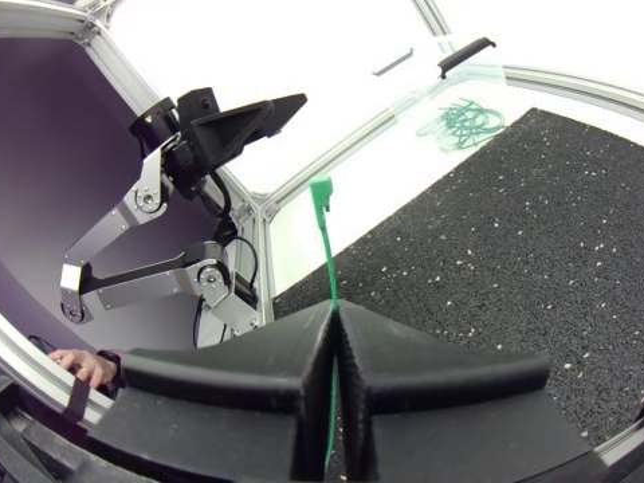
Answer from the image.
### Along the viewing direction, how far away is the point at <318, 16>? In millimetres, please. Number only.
610

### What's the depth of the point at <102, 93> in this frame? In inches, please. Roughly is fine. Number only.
82

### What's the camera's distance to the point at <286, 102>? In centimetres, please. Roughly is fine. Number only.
29

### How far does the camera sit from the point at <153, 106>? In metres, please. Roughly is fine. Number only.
0.32

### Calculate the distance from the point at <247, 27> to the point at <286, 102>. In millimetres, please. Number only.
503

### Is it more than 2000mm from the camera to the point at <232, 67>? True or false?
False.

